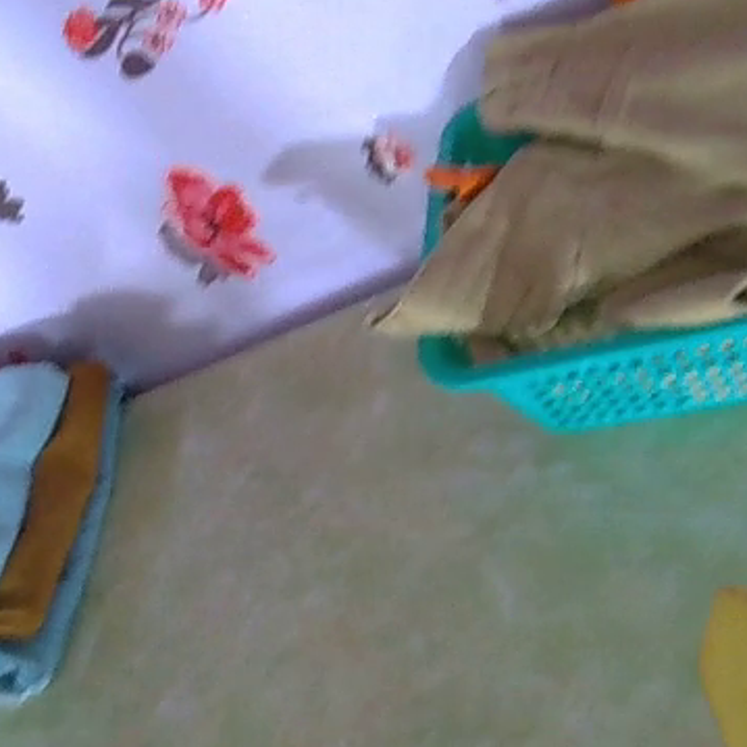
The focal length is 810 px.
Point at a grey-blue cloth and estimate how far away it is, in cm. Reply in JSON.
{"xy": [19, 671], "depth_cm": 57.9}
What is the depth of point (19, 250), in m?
0.700
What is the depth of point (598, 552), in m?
0.430
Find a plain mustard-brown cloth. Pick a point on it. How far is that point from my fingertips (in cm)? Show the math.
Where the fingertips would meet: at (297, 636), depth ≈ 9.3 cm
Plain mustard-brown cloth: at (65, 465), depth ≈ 66.4 cm
Ahead = object depth - fingertip depth = 66.4 - 9.3 = 57.1 cm
Right of the fingertips ≈ -18.0 cm
Down from the fingertips ≈ 8.3 cm
Distance = √(ahead² + right² + down²) = √(57.1² + (-18.0)² + 8.3²) = 60.4 cm
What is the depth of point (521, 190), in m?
0.476
